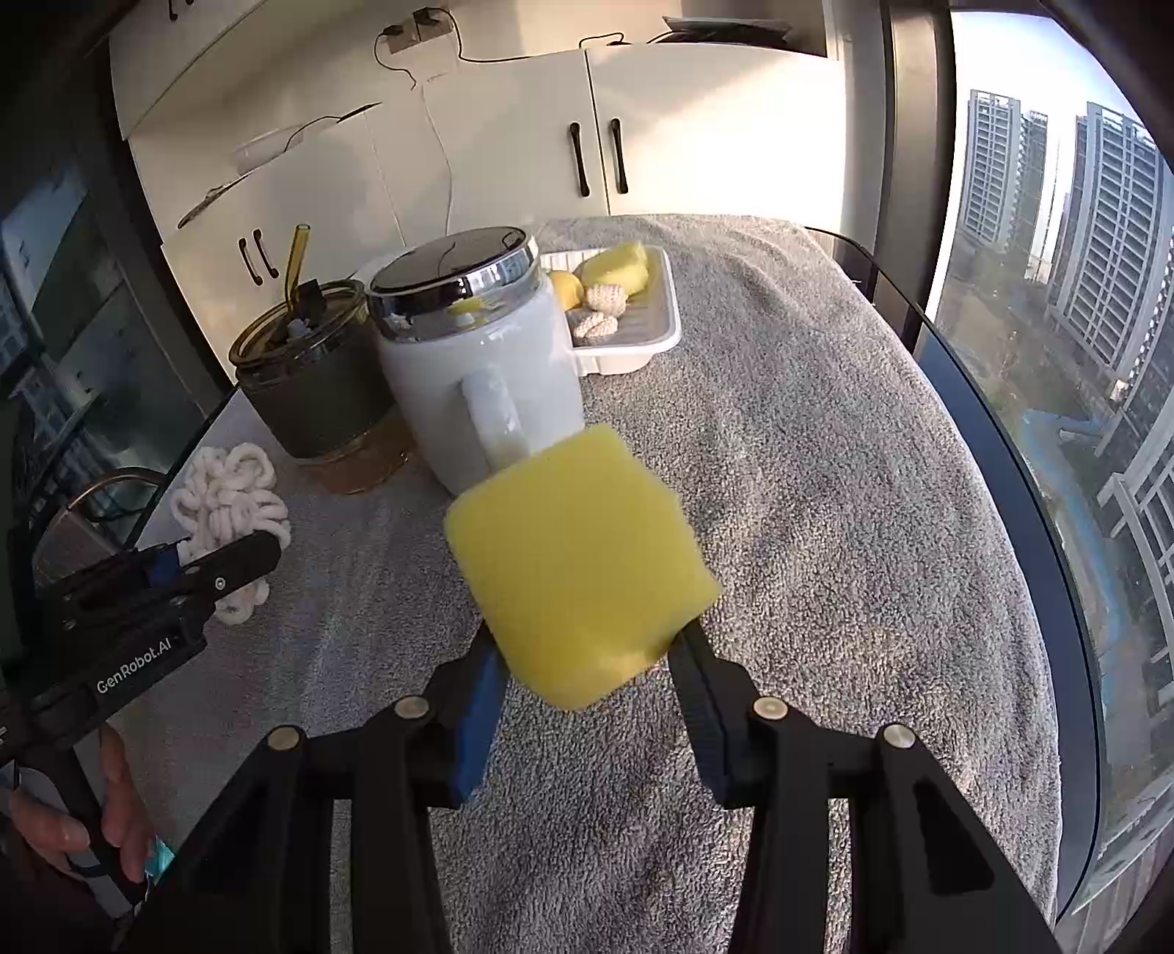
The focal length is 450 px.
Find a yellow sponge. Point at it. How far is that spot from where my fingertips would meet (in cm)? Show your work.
Where the fingertips would meet: at (591, 633), depth ≈ 12.9 cm
Yellow sponge: at (580, 565), depth ≈ 10.9 cm
Ahead = object depth - fingertip depth = 10.9 - 12.9 = -2.0 cm
Right of the fingertips ≈ -0.3 cm
Down from the fingertips ≈ -2.3 cm
Total distance = √(ahead² + right² + down²) = √((-2.0)² + (-0.3)² + (-2.3)²) = 3.1 cm
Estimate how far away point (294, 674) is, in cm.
17.7
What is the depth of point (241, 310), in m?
0.788
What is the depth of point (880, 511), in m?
0.189
